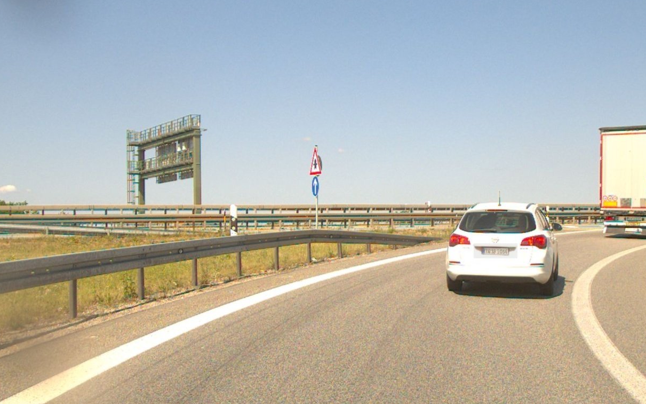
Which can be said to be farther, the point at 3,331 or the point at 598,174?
the point at 598,174

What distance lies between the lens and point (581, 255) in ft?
72.8

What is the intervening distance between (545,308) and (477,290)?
1965 millimetres

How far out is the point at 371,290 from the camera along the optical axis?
13943 millimetres

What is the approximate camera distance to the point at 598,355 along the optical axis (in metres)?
8.60

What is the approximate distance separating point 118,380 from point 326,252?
1563 cm

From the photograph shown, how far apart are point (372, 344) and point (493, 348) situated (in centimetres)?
126

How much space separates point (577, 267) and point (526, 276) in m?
6.10

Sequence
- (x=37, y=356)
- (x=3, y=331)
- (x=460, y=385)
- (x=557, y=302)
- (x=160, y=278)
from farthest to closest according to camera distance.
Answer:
(x=160, y=278) > (x=557, y=302) > (x=3, y=331) > (x=37, y=356) > (x=460, y=385)

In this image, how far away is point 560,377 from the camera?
755 cm

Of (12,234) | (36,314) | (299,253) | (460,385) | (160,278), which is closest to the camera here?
(460,385)

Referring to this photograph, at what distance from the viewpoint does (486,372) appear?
7.65m

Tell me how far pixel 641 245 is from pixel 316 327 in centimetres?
1905

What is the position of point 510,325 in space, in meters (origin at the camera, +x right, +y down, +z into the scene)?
(2.31, 1.45, 10.56)

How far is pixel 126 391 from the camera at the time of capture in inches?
257

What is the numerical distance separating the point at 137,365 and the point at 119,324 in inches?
87.0

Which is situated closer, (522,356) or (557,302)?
(522,356)

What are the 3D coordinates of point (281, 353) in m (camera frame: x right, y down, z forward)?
(-0.40, 1.39, 8.29)

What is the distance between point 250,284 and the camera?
14062 mm

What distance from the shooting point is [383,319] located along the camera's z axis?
10613 mm

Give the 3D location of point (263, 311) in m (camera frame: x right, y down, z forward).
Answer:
(-0.75, 1.33, 10.96)

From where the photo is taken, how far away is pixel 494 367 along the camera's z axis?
788 centimetres

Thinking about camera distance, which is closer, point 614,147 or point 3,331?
point 3,331
